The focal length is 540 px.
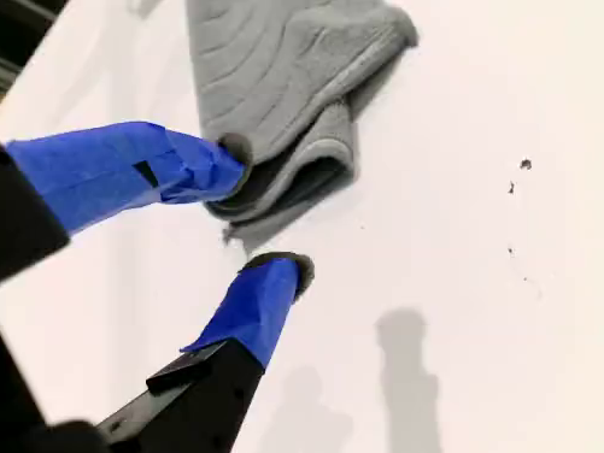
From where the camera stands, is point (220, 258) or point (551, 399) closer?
point (551, 399)

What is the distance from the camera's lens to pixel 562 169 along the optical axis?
16.9cm

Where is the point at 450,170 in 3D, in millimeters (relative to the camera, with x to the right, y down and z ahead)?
(55, -21, 200)

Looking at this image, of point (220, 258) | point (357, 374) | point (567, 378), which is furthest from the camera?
point (220, 258)

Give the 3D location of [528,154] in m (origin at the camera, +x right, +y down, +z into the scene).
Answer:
(0.076, -0.024, 0.178)

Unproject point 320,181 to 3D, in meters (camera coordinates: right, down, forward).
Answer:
(0.008, -0.021, 0.247)

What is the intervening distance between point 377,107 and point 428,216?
0.202ft

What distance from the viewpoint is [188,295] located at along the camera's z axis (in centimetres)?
30.0

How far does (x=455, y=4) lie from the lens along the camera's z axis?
0.220m

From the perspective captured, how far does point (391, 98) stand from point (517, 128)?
0.064 m

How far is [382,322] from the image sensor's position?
0.664 ft

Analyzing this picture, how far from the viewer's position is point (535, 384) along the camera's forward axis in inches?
6.14

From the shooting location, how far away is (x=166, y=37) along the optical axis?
1.373ft

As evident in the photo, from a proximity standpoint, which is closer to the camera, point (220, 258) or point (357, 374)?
point (357, 374)

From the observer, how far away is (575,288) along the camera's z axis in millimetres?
156

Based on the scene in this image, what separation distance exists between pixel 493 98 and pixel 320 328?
0.369 ft

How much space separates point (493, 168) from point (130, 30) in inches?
15.13

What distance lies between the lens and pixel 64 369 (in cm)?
37.9

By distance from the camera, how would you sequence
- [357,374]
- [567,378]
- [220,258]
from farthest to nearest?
[220,258] → [357,374] → [567,378]

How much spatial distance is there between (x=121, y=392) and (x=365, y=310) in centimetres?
17.6

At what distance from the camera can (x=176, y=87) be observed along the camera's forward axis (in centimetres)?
38.4

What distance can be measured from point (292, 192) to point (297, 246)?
2.7 cm

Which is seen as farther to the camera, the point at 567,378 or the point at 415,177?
the point at 415,177
